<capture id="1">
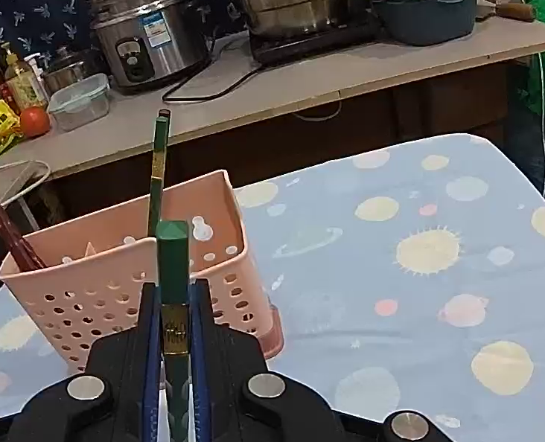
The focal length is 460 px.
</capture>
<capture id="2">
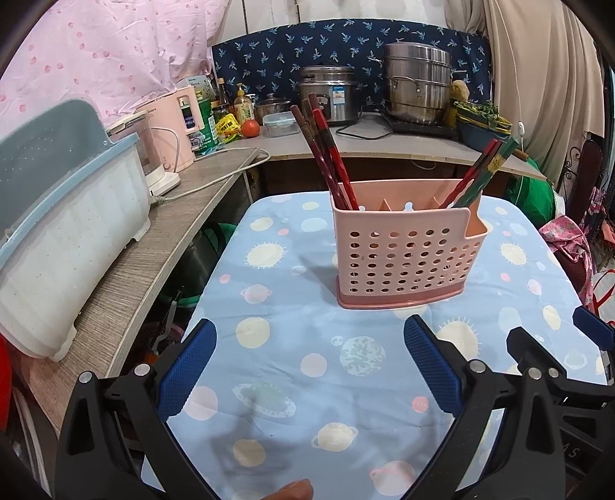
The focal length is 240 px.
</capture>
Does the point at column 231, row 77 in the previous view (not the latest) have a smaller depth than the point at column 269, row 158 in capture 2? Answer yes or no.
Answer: No
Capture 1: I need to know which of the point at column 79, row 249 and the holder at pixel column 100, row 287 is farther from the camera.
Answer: The point at column 79, row 249
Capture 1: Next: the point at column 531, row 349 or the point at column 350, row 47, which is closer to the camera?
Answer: The point at column 531, row 349
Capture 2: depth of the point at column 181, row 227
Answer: About 36.8 cm
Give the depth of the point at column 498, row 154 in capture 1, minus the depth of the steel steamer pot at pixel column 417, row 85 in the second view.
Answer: -9.1 cm
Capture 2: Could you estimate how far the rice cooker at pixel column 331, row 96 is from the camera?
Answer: About 76.6 cm
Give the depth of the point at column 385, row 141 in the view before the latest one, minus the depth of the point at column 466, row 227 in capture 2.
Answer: 71.8 cm
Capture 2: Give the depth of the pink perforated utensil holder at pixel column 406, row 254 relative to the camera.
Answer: About 23.5 cm
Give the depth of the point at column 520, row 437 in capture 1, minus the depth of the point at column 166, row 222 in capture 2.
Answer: -14.3 cm
